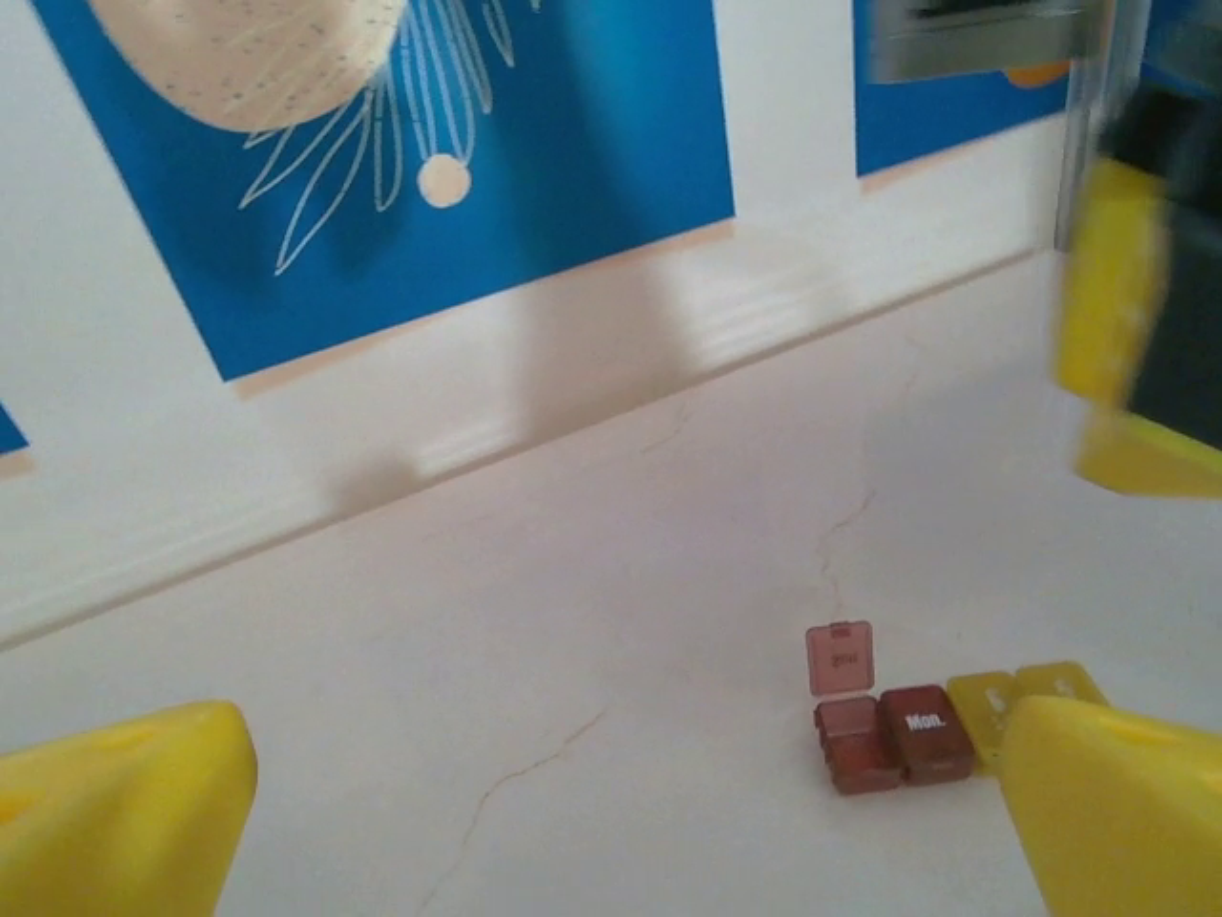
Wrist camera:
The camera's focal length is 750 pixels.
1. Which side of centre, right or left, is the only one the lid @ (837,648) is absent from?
left
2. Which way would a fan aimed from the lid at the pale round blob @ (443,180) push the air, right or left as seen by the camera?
left
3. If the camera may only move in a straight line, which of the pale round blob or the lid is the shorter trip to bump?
the lid
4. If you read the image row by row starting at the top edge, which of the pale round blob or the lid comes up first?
the pale round blob
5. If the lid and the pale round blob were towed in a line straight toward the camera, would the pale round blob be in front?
no
